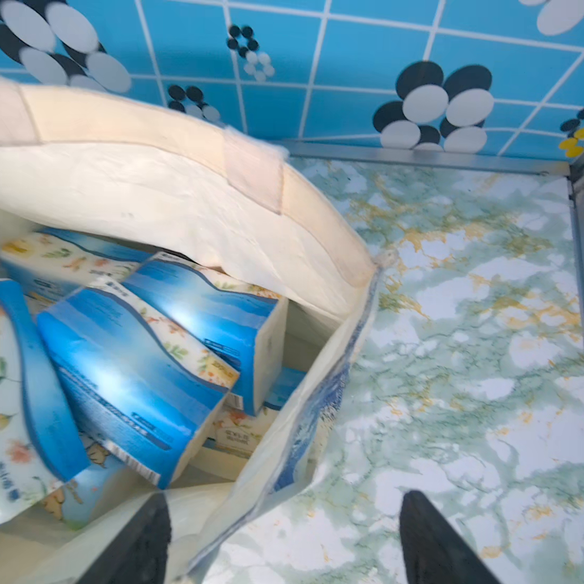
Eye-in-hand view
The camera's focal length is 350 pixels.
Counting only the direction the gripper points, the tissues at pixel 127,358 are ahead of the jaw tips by 13.4 cm.
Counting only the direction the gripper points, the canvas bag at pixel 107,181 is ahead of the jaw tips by 16.3 cm.
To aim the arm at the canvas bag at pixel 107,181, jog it 10.5 cm left and 5.7 cm up.
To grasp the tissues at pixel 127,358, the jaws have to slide left.
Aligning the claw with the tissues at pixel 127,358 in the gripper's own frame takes 10.1 cm left and 4.3 cm down.
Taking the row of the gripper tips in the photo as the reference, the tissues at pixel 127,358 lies above it.
